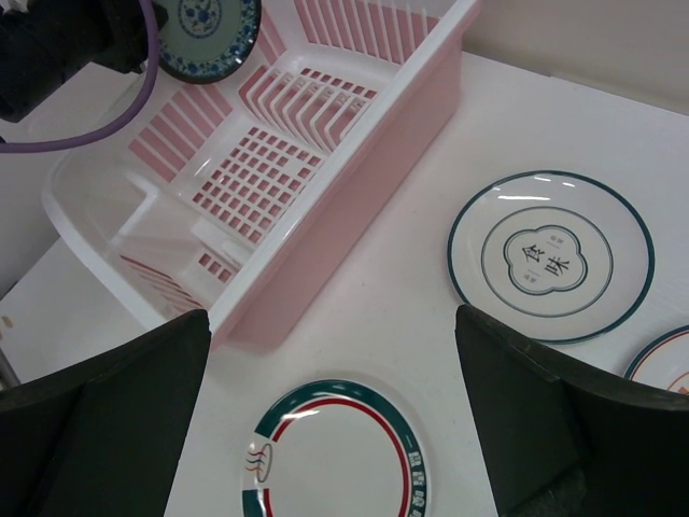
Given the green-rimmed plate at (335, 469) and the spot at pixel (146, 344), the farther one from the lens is the green-rimmed plate at (335, 469).
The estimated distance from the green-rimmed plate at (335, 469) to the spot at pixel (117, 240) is thirty-two centimetres.
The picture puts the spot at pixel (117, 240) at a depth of forty-five centimetres.
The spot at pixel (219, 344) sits thirty-three centimetres from the camera.
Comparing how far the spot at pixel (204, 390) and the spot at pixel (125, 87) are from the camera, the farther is the spot at pixel (125, 87).
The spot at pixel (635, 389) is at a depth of eight centimetres.
